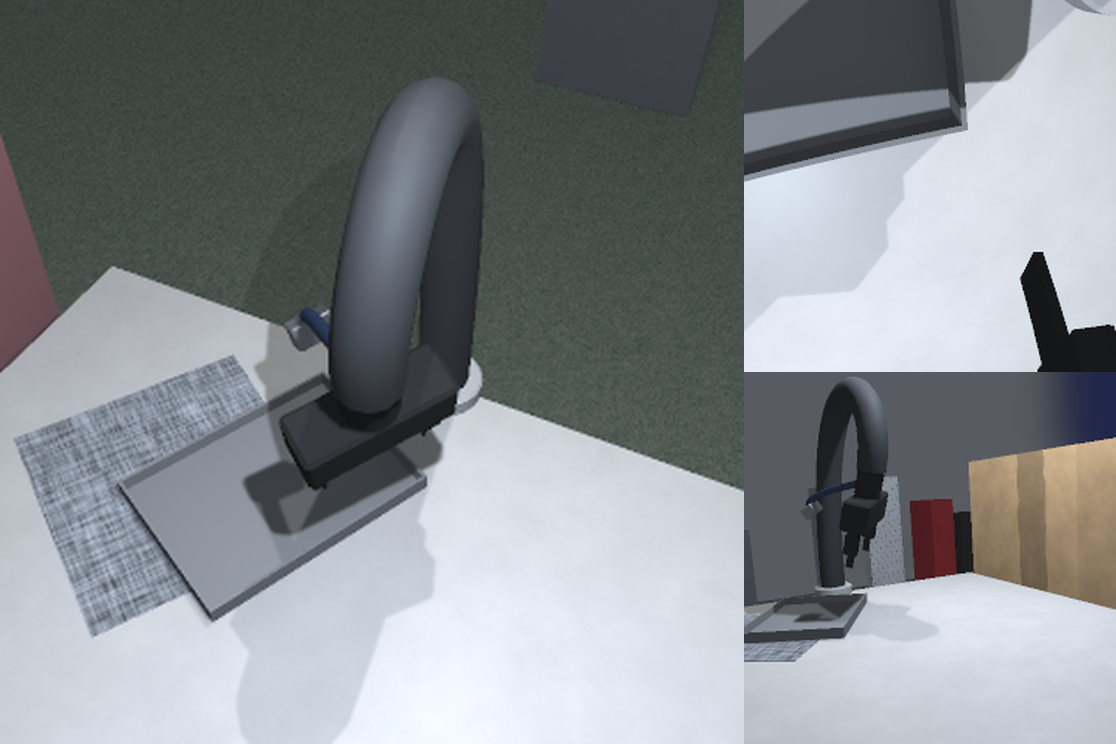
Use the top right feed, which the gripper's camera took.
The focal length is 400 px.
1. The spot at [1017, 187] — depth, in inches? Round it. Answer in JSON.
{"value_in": 10}
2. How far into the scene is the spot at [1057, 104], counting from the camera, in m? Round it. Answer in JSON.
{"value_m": 0.24}
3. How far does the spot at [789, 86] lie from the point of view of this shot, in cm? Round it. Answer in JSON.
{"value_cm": 18}
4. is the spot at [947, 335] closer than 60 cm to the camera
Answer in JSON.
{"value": true}
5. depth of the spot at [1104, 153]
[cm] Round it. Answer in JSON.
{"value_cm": 27}
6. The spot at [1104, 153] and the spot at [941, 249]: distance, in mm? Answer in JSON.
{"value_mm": 138}
